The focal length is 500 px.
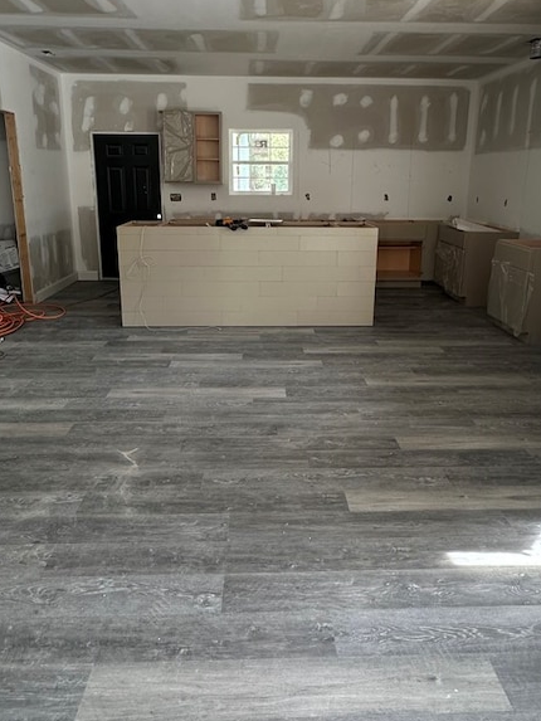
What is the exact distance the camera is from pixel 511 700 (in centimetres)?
158

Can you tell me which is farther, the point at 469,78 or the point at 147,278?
the point at 469,78

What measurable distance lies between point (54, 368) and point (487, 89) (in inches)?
245

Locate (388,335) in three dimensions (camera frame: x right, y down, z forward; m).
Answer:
(1.15, -0.26, 4.86)

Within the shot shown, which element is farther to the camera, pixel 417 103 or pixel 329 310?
pixel 417 103

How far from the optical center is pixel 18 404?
341 cm

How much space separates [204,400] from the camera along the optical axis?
3460mm

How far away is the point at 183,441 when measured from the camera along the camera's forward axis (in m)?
2.96

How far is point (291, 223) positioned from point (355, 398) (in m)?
2.38

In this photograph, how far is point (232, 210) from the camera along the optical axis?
6850 millimetres

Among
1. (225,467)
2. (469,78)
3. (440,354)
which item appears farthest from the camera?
(469,78)

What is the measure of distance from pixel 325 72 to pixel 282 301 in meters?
3.22

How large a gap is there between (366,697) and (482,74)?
684 cm

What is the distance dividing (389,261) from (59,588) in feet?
20.1

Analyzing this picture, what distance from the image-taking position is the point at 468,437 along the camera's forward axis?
9.84 feet

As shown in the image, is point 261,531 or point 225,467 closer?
point 261,531

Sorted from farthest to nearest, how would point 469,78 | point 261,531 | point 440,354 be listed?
1. point 469,78
2. point 440,354
3. point 261,531

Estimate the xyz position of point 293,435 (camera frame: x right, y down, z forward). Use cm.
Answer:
(14, 42, 300)

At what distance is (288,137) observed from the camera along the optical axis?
6.53 meters

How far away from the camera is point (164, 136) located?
20.7 ft

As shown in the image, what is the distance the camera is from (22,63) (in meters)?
5.18

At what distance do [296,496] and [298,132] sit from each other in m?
5.49

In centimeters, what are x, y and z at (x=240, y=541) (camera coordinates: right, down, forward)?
(-12, 74, 220)
